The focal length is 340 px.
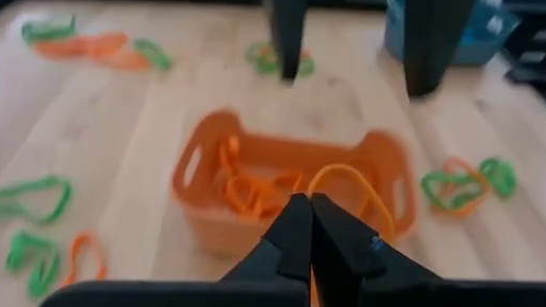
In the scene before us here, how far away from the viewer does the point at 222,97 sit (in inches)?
14.88

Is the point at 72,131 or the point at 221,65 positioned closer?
the point at 72,131

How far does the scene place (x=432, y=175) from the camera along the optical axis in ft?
0.986

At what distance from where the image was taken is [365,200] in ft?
0.888

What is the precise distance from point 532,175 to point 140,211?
1.155 feet

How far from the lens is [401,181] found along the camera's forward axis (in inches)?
9.36

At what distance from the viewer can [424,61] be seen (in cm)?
9.6

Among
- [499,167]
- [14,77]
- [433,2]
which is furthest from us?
[14,77]

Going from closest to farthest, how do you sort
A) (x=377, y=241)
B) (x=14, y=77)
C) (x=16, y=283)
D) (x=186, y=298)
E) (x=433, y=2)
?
1. (x=186, y=298)
2. (x=377, y=241)
3. (x=433, y=2)
4. (x=16, y=283)
5. (x=14, y=77)

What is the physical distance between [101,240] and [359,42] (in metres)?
0.412

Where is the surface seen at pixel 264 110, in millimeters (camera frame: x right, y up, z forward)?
(-9, 45, 366)

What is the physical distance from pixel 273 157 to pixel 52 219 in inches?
6.87

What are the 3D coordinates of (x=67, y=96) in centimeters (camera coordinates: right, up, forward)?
(-21.9, 6.0, 36.6)

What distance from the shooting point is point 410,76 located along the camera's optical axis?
0.340ft

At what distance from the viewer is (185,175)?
0.233 metres

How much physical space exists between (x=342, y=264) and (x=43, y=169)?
0.306 meters

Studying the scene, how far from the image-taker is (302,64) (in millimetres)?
437

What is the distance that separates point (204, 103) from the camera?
14.56 inches

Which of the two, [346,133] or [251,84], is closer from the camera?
[346,133]

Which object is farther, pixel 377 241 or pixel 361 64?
pixel 361 64

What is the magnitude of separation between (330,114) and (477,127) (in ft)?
0.526

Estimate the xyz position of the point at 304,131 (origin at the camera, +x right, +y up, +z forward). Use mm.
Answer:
(32, 22, 345)

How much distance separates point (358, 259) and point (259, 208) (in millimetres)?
202
